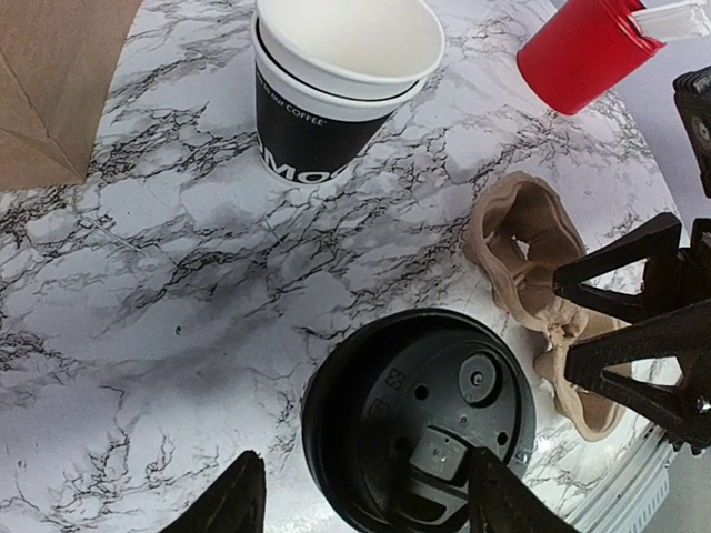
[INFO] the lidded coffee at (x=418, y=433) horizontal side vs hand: right
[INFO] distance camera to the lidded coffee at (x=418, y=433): 0.11 meters
